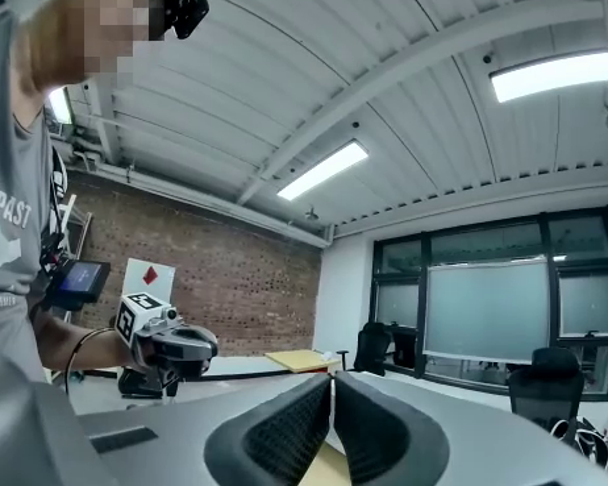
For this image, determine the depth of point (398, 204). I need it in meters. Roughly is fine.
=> It's 2.84 meters away.
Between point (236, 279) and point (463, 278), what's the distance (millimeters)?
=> It comes to 3408 millimeters.
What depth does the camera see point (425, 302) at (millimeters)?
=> Approximately 2450 millimeters.
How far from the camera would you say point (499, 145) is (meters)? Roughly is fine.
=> 1.33 meters.
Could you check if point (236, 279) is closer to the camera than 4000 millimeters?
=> Yes.
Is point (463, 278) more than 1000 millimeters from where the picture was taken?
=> Yes.
